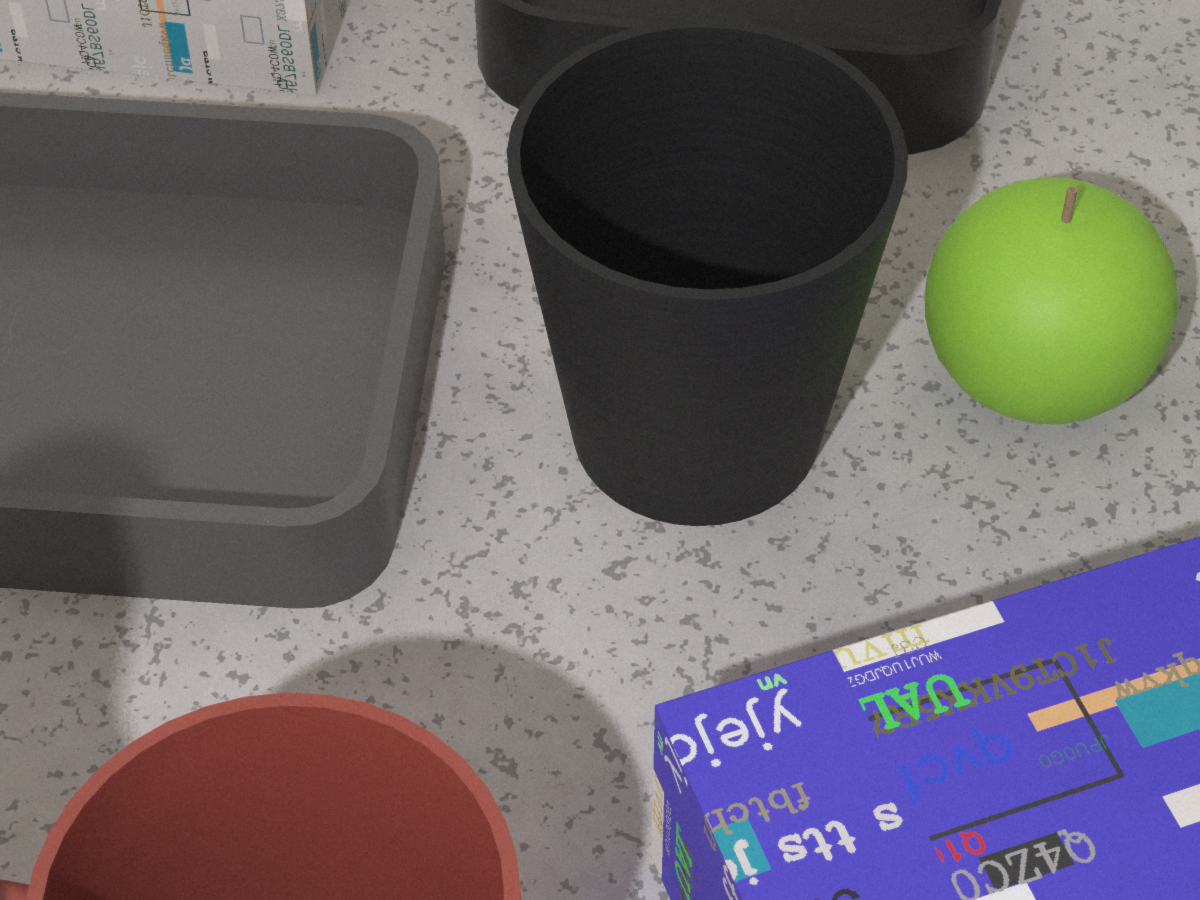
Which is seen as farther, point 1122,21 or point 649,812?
point 1122,21

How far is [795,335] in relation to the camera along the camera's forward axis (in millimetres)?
561

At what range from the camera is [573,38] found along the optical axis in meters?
0.69

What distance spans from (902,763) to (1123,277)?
15.9 centimetres

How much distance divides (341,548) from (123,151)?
15.4cm

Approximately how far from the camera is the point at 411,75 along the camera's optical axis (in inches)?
28.77

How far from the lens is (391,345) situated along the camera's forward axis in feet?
2.03

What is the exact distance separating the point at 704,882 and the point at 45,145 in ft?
0.97

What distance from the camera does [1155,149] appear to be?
71.0cm

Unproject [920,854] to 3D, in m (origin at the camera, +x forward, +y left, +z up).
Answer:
(0.494, -0.063, -0.080)

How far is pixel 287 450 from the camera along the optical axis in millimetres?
637

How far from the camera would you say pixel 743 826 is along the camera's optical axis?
19.60 inches

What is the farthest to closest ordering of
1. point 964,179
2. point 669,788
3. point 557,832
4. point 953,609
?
point 964,179 > point 953,609 > point 557,832 > point 669,788

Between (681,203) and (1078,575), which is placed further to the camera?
(681,203)

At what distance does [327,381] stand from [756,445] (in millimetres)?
123

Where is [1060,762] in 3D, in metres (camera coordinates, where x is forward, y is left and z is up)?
(0.507, -0.093, -0.063)

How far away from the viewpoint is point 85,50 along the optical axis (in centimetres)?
72.6
